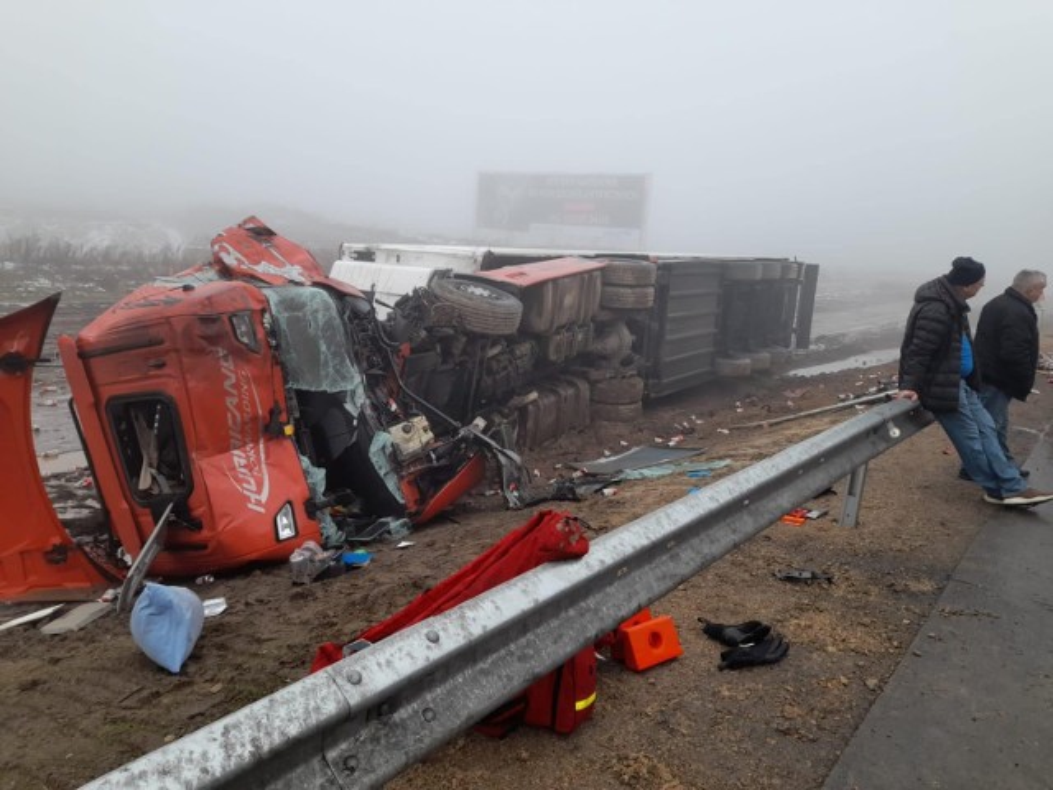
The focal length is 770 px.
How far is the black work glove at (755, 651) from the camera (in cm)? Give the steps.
Opposite edges: (719, 667), (789, 643)
Physical size: about 24.5 cm
Size in the image = sqrt((789 - 719)^2 + (667 - 643)^2) = 74 px
Distance from the camera = focal length * physical size / size in the image = 770 * 24.5 / 74 = 254.9 cm
